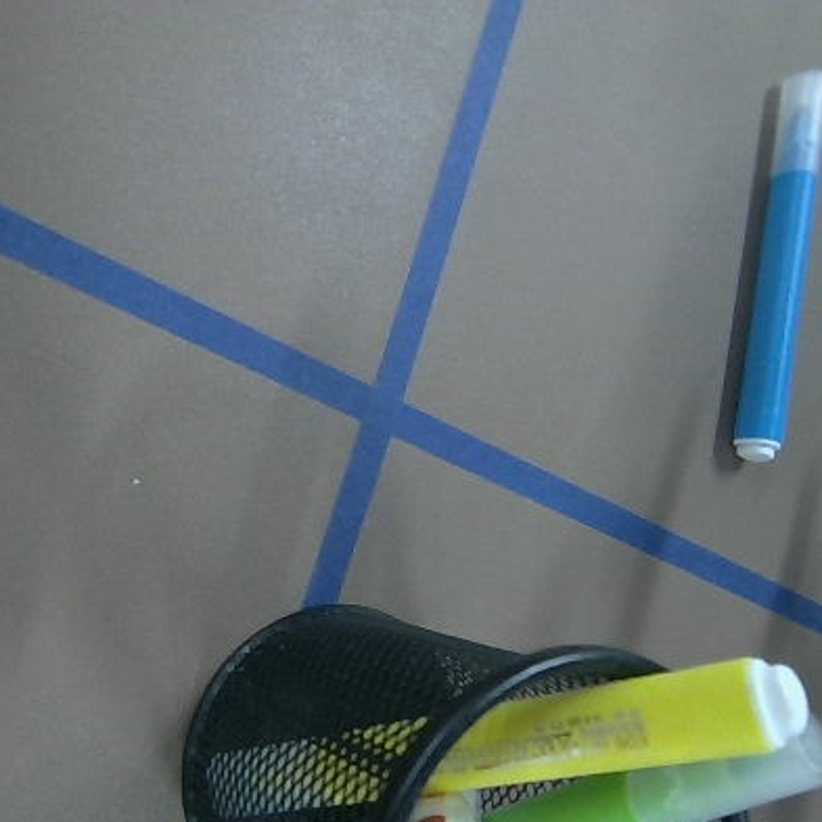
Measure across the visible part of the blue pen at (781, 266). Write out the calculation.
Real span ≈ 13.7 cm
Edge pixels: (756, 460), (808, 72)
Span in the image = √((808 − 756)² + (460 − 72)²) = 391 px
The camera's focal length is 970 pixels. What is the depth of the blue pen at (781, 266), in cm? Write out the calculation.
Distance = focal length × real span / span in the image = 970 × 13.7 / 391 = 34.0 cm
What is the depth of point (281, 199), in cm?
24.7
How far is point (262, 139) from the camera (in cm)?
24.4
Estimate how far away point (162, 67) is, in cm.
23.1
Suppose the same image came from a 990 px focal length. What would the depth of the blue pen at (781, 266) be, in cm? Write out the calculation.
Distance = focal length × real span / span in the image = 990 × 13.7 / 391 = 34.7 cm
